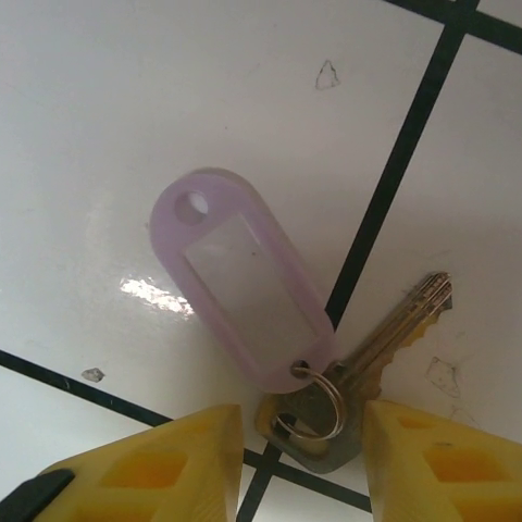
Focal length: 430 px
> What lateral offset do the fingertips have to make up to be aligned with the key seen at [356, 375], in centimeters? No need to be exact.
right: 1 cm
